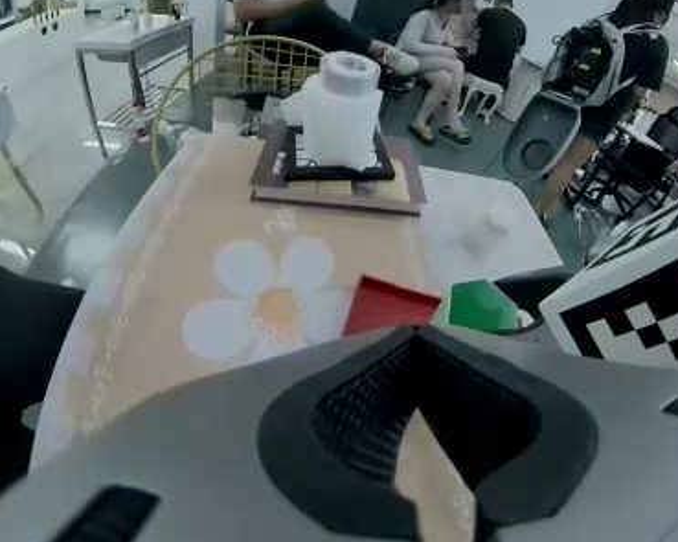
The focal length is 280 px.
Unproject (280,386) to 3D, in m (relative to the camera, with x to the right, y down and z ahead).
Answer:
(-0.017, 0.032, 0.081)

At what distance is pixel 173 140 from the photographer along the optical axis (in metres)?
0.56

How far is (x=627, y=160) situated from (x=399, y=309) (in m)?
2.54

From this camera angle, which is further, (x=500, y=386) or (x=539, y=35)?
(x=539, y=35)

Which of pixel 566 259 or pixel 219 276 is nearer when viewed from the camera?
pixel 219 276

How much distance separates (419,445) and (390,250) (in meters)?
0.22

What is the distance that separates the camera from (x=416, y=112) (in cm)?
200.9

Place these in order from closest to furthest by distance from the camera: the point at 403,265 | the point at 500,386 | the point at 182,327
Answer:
the point at 500,386, the point at 182,327, the point at 403,265

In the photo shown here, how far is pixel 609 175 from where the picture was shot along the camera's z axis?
149.4 cm

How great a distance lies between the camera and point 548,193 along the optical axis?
120.2 centimetres

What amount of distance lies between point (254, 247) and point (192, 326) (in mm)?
108

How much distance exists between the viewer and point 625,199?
1.53m

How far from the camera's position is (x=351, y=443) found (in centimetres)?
8.5

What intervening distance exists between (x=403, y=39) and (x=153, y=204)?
195.1cm

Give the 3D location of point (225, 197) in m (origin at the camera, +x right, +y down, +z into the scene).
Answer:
(-0.155, -0.091, 0.364)

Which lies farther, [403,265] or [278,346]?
[403,265]

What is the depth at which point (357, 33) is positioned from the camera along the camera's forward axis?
3.319 ft

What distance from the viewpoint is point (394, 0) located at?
4.685 ft

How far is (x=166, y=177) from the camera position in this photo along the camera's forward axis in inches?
14.39

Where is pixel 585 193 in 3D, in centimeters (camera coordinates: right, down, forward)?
(196.0, -51.8, 160.5)

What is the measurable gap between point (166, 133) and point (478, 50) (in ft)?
8.27

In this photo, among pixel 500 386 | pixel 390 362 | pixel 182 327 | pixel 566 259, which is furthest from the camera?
pixel 566 259

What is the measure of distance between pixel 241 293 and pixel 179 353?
0.08 metres
